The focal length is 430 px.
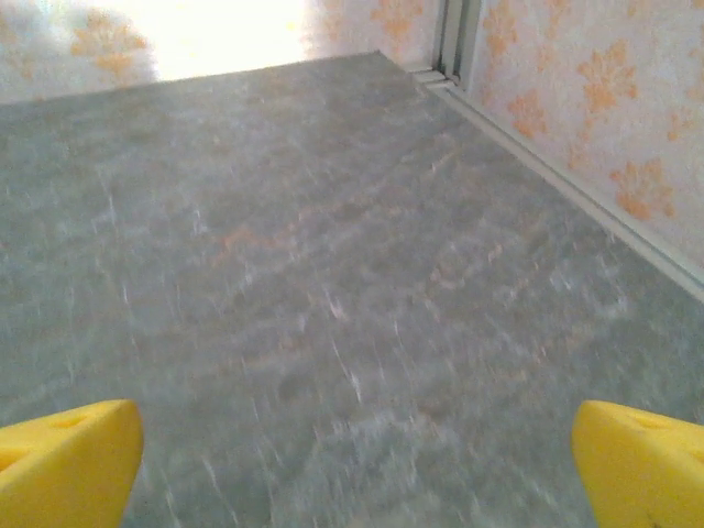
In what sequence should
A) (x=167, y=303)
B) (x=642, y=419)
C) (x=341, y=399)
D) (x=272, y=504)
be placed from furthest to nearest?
1. (x=167, y=303)
2. (x=341, y=399)
3. (x=272, y=504)
4. (x=642, y=419)

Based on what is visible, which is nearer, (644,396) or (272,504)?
(272,504)

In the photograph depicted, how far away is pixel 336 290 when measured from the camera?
0.22 m

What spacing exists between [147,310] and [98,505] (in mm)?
140

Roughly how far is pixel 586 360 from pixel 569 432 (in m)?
0.04

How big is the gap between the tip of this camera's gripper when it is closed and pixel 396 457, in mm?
77

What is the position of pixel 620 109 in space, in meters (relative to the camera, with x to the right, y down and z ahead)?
(0.196, -0.112, 0.316)

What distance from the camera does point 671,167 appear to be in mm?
289

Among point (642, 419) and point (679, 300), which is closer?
point (642, 419)

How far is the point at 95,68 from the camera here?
1.295 ft

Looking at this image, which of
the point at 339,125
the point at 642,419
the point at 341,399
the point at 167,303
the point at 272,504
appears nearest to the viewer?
the point at 642,419

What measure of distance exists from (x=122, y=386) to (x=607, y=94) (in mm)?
369

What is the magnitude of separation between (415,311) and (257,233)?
10.3cm

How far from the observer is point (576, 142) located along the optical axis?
361mm

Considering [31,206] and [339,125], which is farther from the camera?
[339,125]

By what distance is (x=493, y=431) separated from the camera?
166 mm

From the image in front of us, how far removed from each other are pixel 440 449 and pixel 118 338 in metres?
0.15

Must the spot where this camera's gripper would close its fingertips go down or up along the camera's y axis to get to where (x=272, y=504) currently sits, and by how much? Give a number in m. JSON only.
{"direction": "down", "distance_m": 0.049}

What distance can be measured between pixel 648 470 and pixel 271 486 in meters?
0.12

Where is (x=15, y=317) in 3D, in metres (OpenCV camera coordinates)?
(-0.165, 0.028, 0.206)

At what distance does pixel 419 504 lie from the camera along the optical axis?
0.484 ft

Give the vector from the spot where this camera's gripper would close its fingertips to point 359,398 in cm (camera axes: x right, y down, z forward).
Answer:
(0.1, 2.1, 8.3)

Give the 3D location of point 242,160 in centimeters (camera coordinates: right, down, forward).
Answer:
(-8.2, -7.2, 31.0)

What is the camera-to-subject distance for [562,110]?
367 millimetres

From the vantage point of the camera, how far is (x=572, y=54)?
34.5 cm

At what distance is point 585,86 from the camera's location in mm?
339

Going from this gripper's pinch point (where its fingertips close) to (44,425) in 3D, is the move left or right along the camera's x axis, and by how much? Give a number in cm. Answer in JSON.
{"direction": "left", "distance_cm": 5.7}
